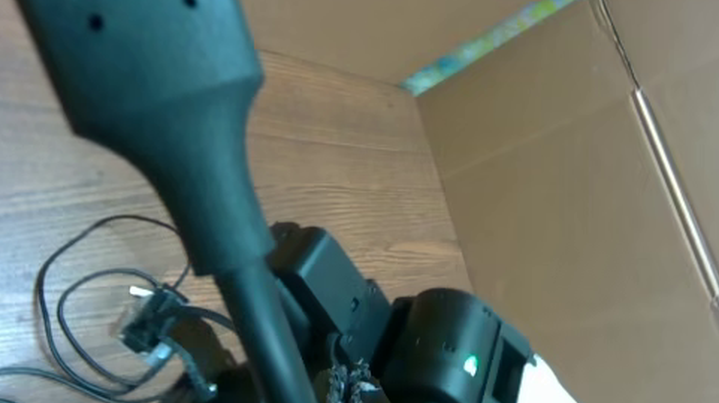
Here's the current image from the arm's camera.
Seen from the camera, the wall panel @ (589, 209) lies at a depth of 93 cm.
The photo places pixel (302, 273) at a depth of 25 cm.
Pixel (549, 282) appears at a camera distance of 98 cm.
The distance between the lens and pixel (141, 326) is 30 cm.
